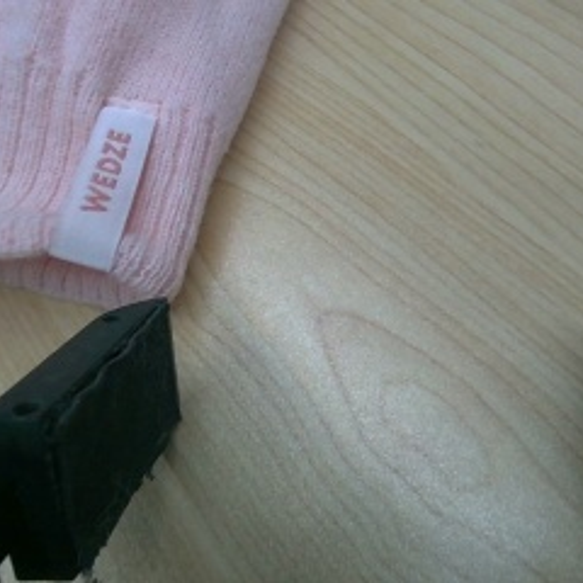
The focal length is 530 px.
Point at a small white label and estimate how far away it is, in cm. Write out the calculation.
Location: (93, 219)
Endpoints: (77, 177), (132, 195)
Size in pixels = √((132 - 77)² + (195 - 177)²) = 58 px
Physical size ≈ 1.0 cm
Depth = focal length × physical size / size in pixels = 530 × 1.0 / 58 = 9.1 cm
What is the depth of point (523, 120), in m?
0.134
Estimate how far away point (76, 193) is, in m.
0.096
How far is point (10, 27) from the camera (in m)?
0.108
